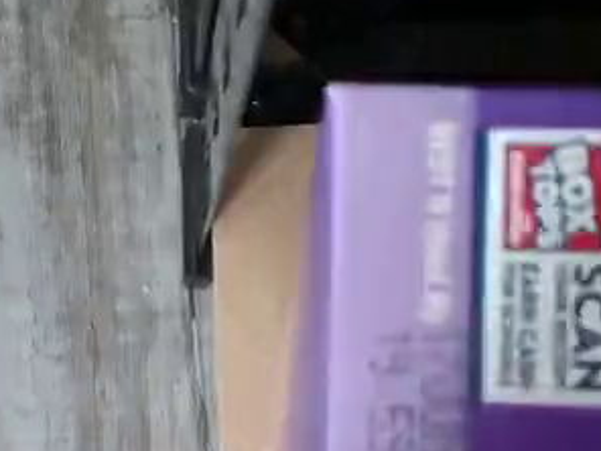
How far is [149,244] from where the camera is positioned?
386mm

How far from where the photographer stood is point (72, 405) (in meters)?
0.373

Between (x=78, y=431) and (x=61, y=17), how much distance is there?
0.132 meters

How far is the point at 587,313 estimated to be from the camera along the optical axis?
116 millimetres

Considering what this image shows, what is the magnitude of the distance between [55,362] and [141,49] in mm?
104

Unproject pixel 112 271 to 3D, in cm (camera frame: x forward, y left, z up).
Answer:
(38.3, 5.9, -1.4)

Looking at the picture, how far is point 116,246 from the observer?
0.384m

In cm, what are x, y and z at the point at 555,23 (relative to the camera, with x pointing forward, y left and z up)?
(27.3, -5.3, 4.2)

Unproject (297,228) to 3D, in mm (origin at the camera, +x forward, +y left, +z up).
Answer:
(314, 1, -1)

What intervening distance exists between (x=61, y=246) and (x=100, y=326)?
0.028 metres

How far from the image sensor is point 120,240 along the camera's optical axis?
1.262 feet

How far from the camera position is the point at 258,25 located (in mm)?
165

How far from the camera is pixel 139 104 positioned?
39.4 cm

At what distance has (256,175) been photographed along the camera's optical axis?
1.038 feet

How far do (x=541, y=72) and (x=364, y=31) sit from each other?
0.038 metres

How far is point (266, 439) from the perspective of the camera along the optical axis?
0.998ft

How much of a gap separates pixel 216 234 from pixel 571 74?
0.313 ft

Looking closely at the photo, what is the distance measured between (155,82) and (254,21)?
23.2cm
